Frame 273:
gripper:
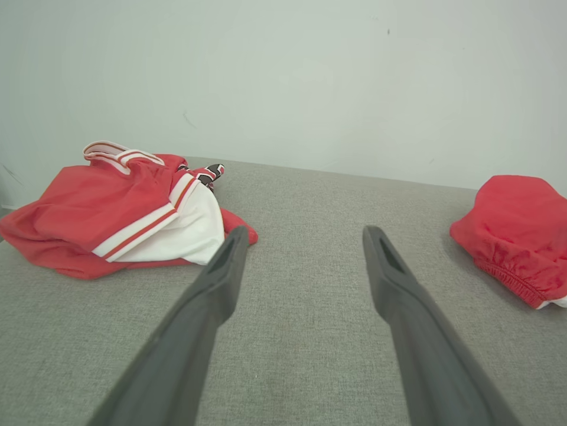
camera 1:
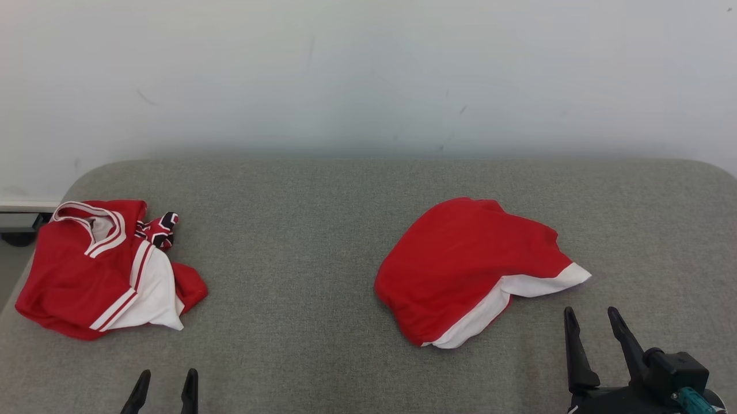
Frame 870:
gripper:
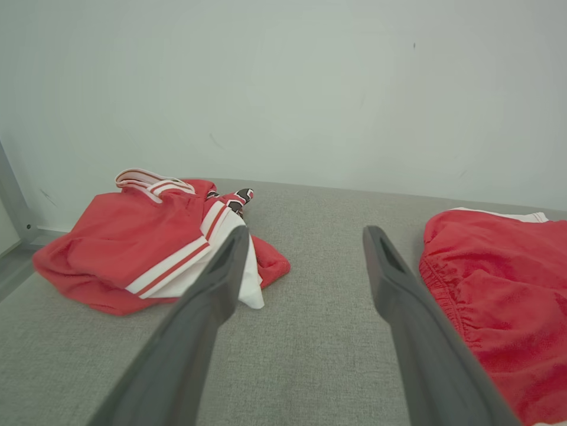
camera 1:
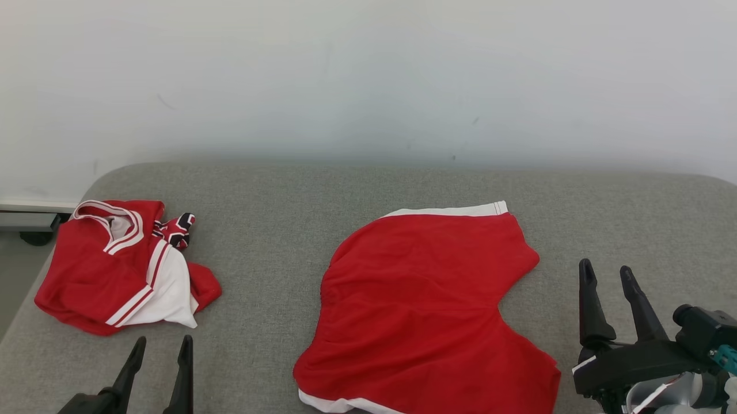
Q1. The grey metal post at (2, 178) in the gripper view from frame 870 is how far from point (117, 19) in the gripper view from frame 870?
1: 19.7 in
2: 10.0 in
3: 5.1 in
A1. 1

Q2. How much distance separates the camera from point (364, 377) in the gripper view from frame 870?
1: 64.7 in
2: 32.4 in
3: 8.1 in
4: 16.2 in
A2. 3

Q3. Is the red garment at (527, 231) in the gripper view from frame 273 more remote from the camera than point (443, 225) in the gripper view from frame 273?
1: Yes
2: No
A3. 2

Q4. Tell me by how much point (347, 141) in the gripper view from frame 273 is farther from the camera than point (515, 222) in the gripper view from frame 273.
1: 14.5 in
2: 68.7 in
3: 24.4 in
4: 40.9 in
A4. 1

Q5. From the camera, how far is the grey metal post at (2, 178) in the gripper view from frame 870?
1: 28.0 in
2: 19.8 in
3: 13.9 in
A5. 1

